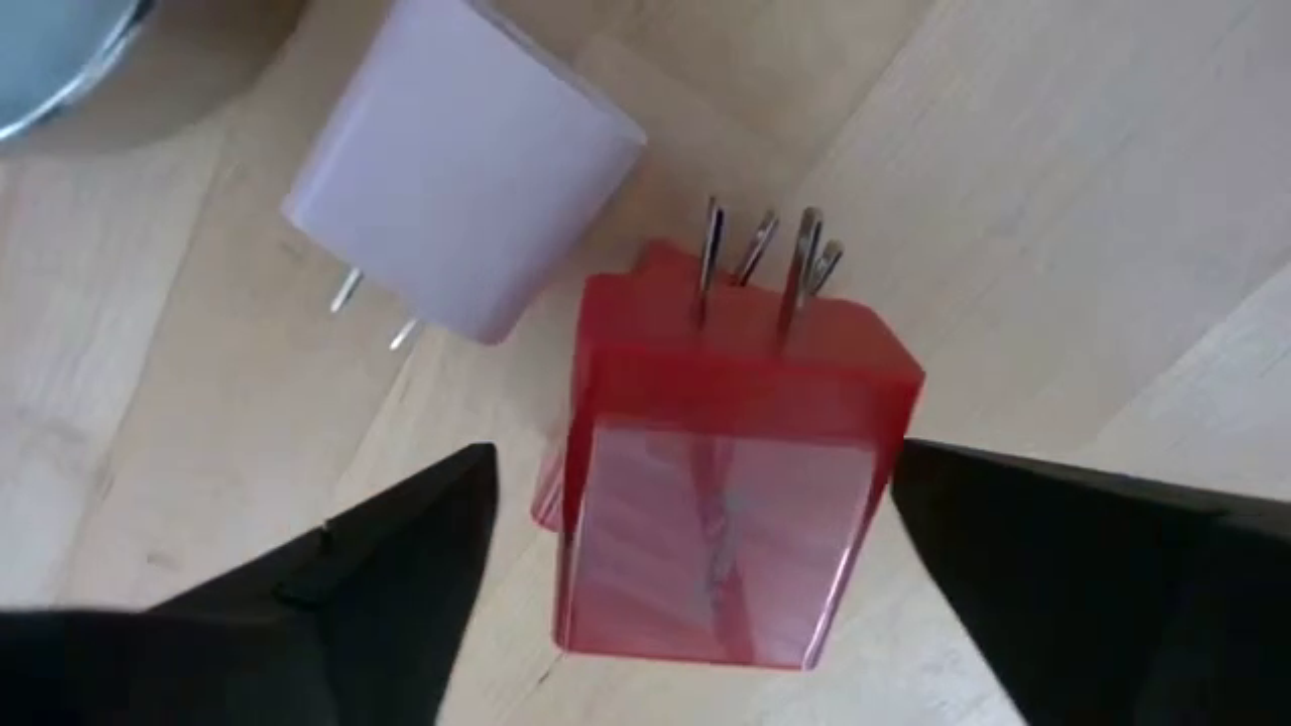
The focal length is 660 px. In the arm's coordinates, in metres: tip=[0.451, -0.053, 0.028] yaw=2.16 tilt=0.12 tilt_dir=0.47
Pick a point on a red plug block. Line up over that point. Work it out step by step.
Red plug block: pixel (717, 525)
Where the gripper would land: (706, 473)
Error right in the picture ≈ 0.001 m
Error up in the picture ≈ 0.004 m
Picture right, in the arm's axes = (cos(yaw), sin(yaw)) = (cos(2.16), sin(2.16)) = (-0.556, 0.831)
Picture up, in the arm's axes = (-sin(yaw), cos(yaw)) = (-0.831, -0.556)
Move = error right × picture right + error up × picture up = 0.001 × (-0.556, 0.831) + 0.004 × (-0.831, -0.556) = (-0.004, -0.001) m
Goal = tip + move = (0.451, -0.053) + (-0.004, -0.001) = (0.447, -0.054) m
Length of the move = √((-0.004)² + (-0.001)²) = 0.004 m
Lined up to begin with (within 0.02 m)? 0.004 < 0.02, so yes
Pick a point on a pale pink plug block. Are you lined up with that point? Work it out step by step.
Pale pink plug block: pixel (460, 192)
Where the gripper would land: (706, 473)
Error right in the picture ≈ -0.038 m
Error up in the picture ≈ 0.044 m
Picture right, in the arm's axes = (cos(yaw), sin(yaw)) = (cos(2.16), sin(2.16)) = (-0.556, 0.831)
Picture up, in the arm's axes = (-sin(yaw), cos(yaw)) = (-0.831, -0.556)
Move = error right × picture right + error up × picture up = -0.038 × (-0.556, 0.831) + 0.044 × (-0.831, -0.556) = (-0.015, -0.056) m
Goal = tip + move = (0.451, -0.053) + (-0.015, -0.056) = (0.436, -0.109) m
Length of the move = √((-0.015)² + (-0.056)²) = 0.058 m
Lined up (within 0.02 m)? 0.058 ≥ 0.02, so no
